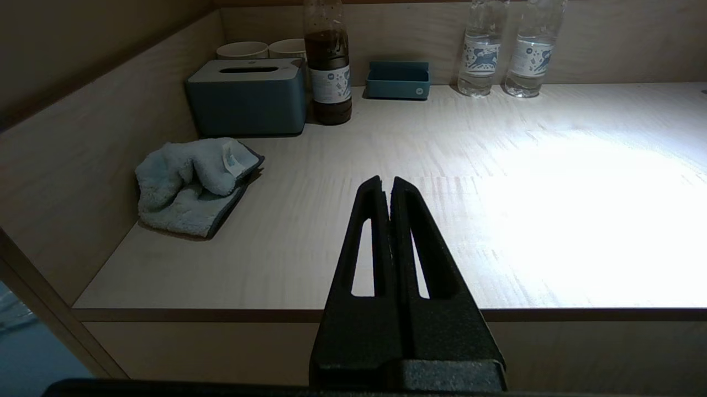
Would the white care label at x=479, y=57 make it through a 10 cm-wide passage? Reply YES or NO.
=> YES.
Before the grasp: does the light blue fluffy cloth fit within a 6 cm grip aperture? Reply YES or NO.
=> NO.
Please compute the straight-line distance between the light blue fluffy cloth at x=192, y=189 and the white care label at x=479, y=57. Measure in centimeters. Reply in plain English.
=> The white care label at x=479, y=57 lies at a distance from the light blue fluffy cloth at x=192, y=189 of about 51.1 cm.
